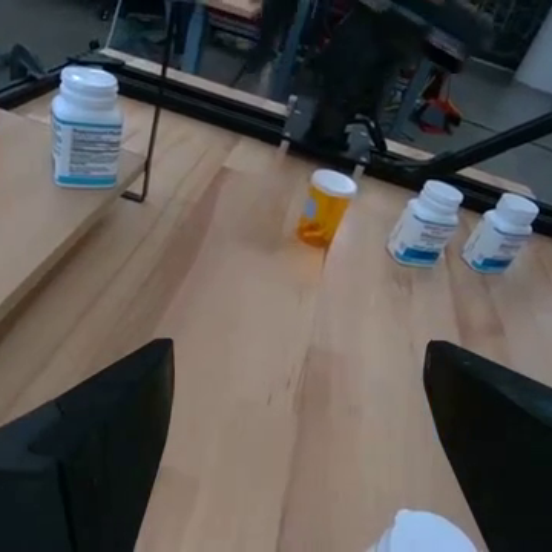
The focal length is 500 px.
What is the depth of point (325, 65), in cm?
61.6
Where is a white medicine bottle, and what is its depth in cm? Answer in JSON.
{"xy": [503, 230], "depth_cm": 52.6}
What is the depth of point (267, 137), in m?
0.689
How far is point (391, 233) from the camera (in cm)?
54.6
